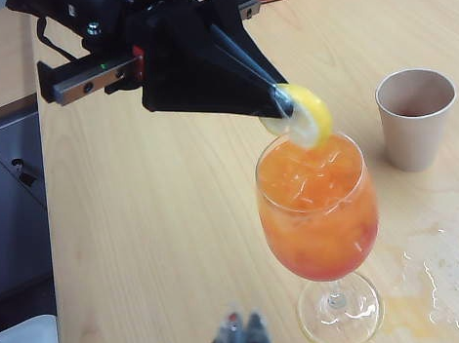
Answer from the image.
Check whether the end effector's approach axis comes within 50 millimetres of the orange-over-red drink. no
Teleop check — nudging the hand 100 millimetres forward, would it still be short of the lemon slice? yes
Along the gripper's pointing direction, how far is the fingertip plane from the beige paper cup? 378 millimetres
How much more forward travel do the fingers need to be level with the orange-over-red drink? 126 millimetres
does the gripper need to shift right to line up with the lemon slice yes
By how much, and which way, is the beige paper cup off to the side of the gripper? right by 139 millimetres
